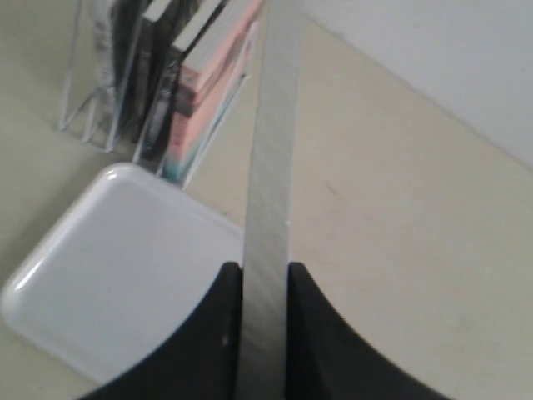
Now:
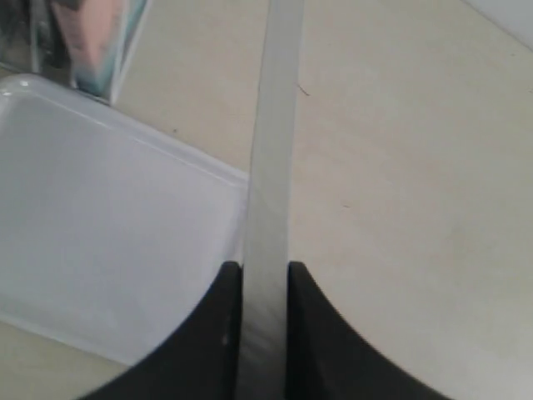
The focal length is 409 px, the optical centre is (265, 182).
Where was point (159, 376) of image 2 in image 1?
on the gripper
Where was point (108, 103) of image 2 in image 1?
[181, 189]
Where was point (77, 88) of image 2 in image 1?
[161, 176]
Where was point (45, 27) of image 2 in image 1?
[154, 129]
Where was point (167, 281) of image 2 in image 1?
hidden
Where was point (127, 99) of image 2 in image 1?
[196, 186]
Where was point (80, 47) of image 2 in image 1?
[177, 143]
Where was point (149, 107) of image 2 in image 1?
[212, 194]
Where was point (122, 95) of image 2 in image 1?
[192, 183]
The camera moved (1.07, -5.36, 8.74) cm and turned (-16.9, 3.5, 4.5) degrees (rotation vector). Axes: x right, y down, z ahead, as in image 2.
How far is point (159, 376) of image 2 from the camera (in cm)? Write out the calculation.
Match in image 1: it moves with the camera, so can't triangulate
Estimated depth ~ 6.4 cm
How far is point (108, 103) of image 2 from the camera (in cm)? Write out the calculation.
Match in image 1: (181, 189)
Lens distortion: small
Without the rotation = (181, 189) rotated by (16.9, -3.5, -4.5) degrees = (147, 73)
Parallax in x = 147 - 108 = 39 px
Pixels from centre = 147 - 265 = -118 px
Depth = (focal length * move right - pixels from centre * move ahead) / parallax = (409 * 1.07 - (-118) * 8.74) / 39 = (437.63 - (-1031.32)) / 39 = 1468.95 / 39 = 37.7 cm
